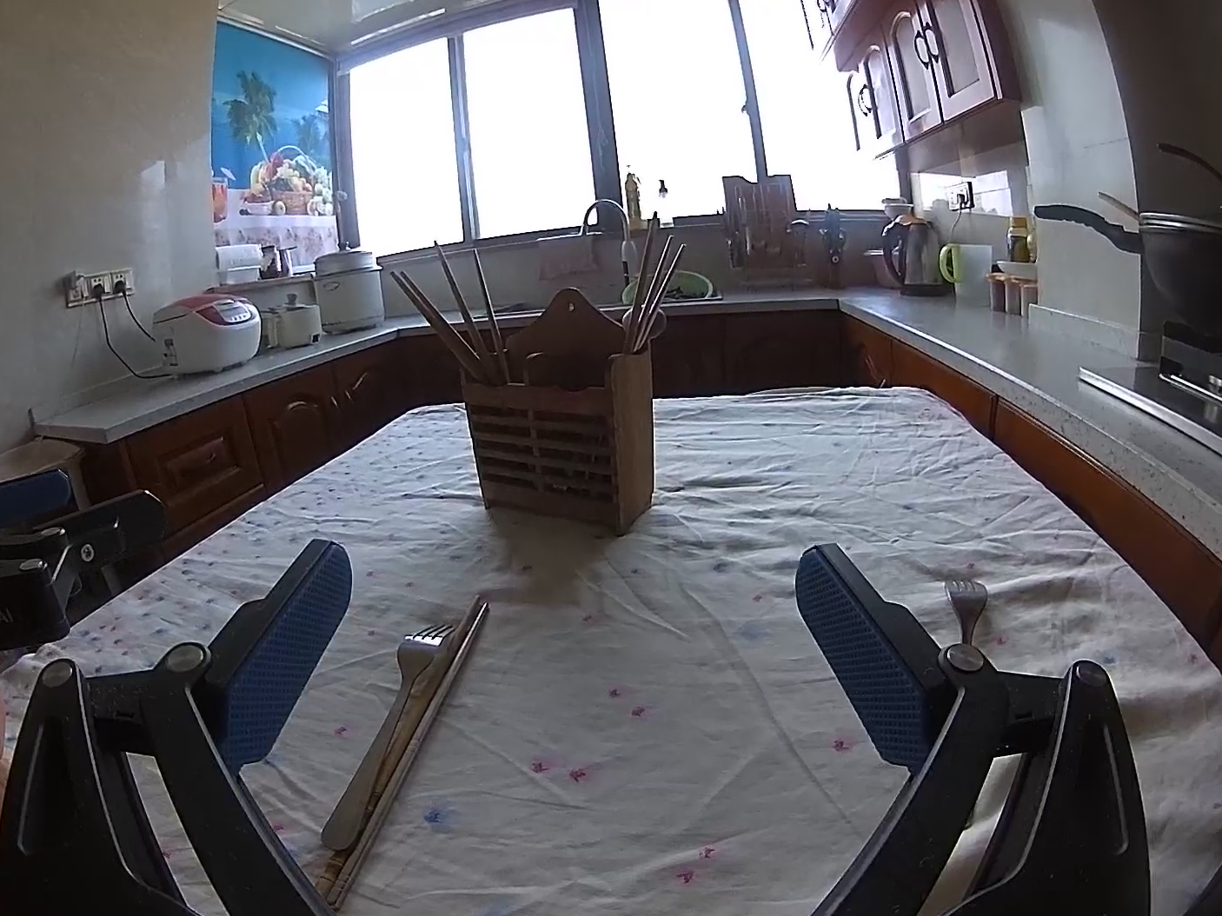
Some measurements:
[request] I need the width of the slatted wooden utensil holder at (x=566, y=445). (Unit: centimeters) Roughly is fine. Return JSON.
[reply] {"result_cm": 16}
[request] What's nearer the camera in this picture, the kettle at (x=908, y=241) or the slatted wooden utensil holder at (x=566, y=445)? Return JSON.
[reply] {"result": "slatted wooden utensil holder"}
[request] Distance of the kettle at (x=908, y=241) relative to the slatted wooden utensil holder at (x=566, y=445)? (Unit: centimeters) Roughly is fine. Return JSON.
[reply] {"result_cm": 147}
